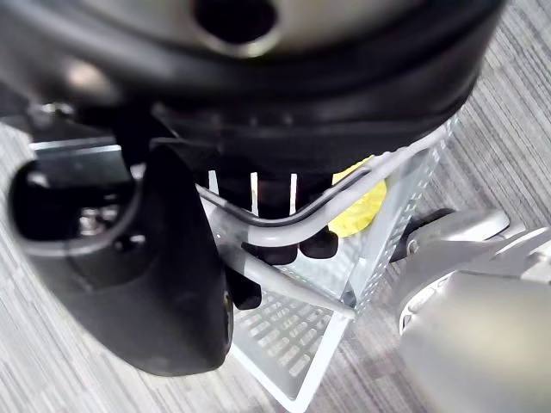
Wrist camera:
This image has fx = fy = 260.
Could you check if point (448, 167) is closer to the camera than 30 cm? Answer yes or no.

No.

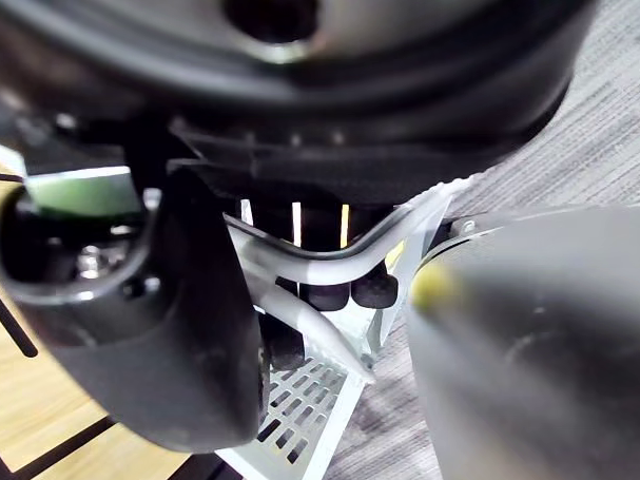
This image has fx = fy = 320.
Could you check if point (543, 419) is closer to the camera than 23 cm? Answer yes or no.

Yes.

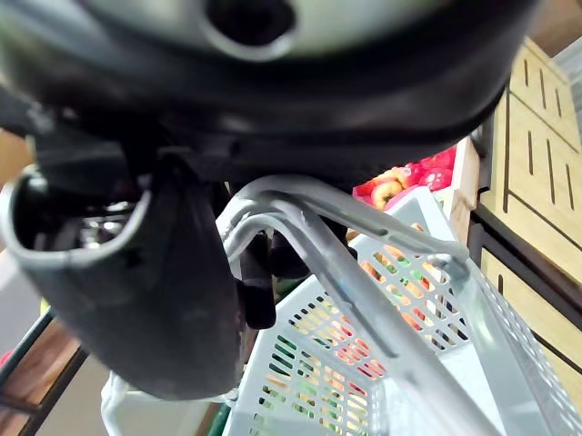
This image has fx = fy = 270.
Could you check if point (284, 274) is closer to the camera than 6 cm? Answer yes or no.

No.

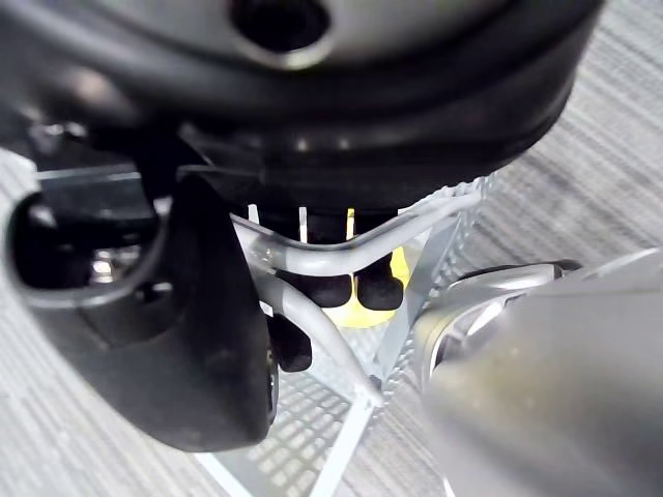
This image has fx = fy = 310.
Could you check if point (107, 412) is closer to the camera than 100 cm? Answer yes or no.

Yes.

